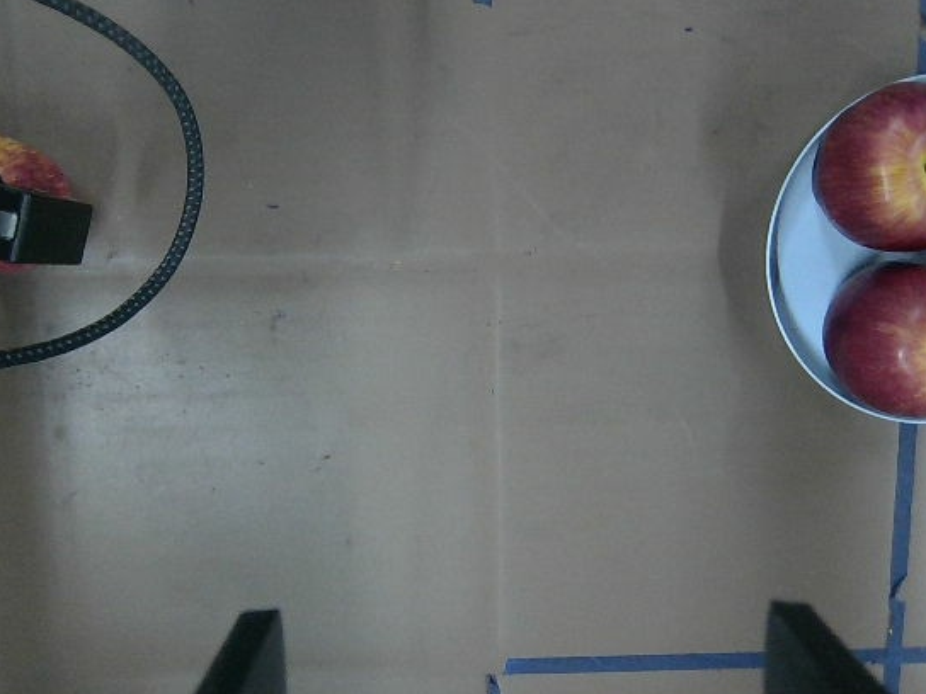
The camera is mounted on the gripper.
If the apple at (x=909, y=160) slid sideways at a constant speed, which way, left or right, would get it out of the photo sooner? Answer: right
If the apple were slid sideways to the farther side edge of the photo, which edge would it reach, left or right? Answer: left
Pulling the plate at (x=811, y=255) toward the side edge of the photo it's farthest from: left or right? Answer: left
